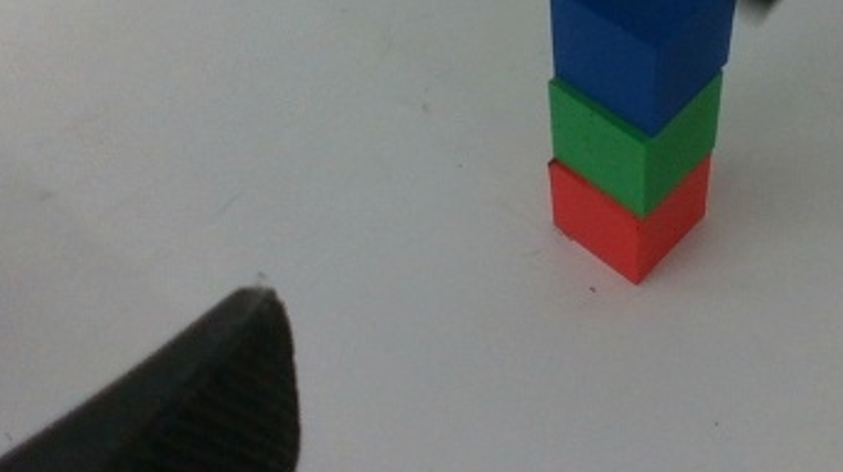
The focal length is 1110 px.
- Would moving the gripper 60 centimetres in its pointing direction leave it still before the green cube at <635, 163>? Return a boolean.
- false
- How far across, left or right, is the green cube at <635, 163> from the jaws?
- About 1.6 centimetres right, I think.
